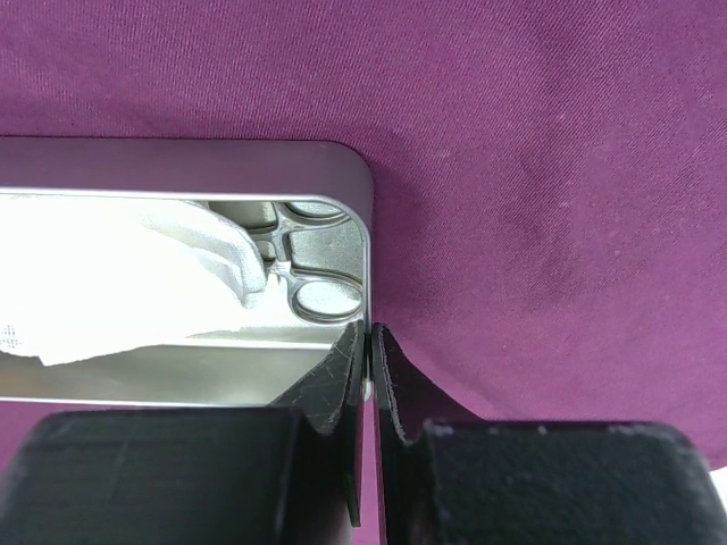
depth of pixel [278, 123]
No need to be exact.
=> 5 inches
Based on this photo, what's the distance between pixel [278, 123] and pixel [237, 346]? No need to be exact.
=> 4 inches
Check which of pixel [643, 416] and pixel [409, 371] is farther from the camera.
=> Pixel [643, 416]
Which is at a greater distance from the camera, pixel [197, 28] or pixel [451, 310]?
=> Pixel [451, 310]
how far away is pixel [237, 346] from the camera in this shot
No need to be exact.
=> 7 inches
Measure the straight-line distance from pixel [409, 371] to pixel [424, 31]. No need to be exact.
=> 3 inches
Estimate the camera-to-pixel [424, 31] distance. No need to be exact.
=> 4 inches
